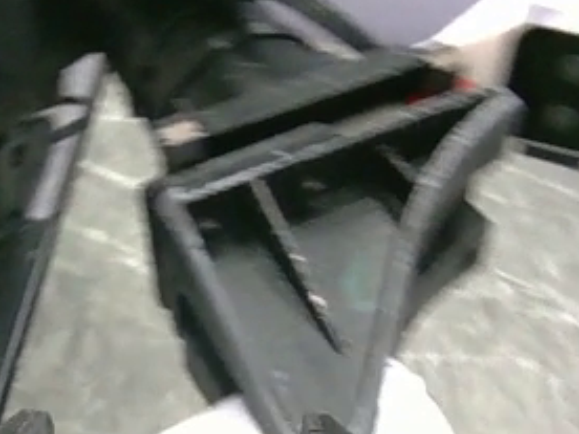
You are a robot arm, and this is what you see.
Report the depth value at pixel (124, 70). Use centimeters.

30.7

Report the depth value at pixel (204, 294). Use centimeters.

21.2

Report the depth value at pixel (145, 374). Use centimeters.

44.2

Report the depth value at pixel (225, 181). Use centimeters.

22.6

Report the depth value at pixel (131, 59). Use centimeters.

30.2

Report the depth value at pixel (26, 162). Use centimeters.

51.8

